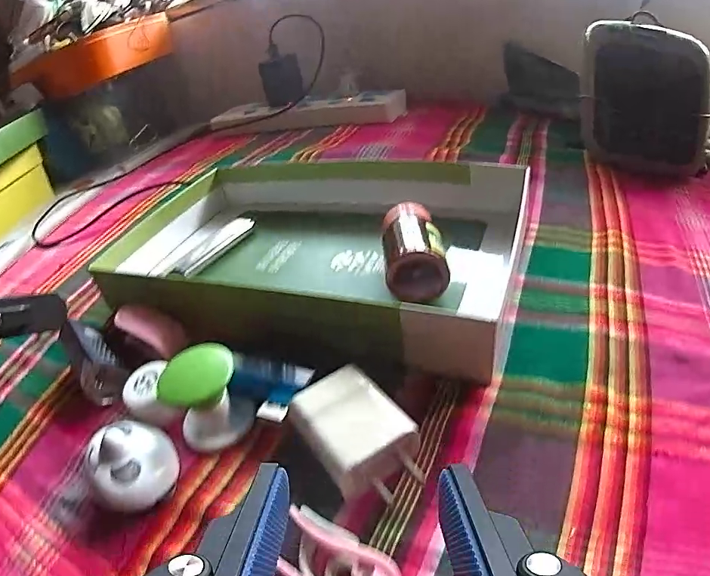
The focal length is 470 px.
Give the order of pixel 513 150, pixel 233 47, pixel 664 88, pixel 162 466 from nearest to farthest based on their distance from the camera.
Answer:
1. pixel 162 466
2. pixel 664 88
3. pixel 513 150
4. pixel 233 47

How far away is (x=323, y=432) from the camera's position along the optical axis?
0.506ft

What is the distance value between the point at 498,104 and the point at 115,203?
1.538ft

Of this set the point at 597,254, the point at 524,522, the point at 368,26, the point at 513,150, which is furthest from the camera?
the point at 368,26

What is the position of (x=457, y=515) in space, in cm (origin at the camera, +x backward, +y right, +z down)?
(-8.9, 2.2, 4.8)

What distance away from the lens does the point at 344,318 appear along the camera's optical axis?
0.193m

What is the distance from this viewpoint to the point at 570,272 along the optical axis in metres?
0.239

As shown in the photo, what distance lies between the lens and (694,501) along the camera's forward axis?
4.77 inches

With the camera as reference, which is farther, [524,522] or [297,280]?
[297,280]

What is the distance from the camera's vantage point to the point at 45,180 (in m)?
0.567

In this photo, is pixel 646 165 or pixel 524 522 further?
pixel 646 165

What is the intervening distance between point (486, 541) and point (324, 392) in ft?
0.329

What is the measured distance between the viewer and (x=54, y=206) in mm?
525

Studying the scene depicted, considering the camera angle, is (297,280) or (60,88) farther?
(60,88)

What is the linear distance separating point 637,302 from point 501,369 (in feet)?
0.302

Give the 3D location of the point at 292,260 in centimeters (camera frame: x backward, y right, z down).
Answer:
(-28.4, -3.8, -1.8)

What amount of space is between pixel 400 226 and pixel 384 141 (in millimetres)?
258

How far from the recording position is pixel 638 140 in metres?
0.329

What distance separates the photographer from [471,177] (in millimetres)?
286

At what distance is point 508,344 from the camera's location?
0.660 feet

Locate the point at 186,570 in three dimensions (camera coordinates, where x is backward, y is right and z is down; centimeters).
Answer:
(-6.8, -3.1, 4.9)

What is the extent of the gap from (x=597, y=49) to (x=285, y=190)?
0.284 metres
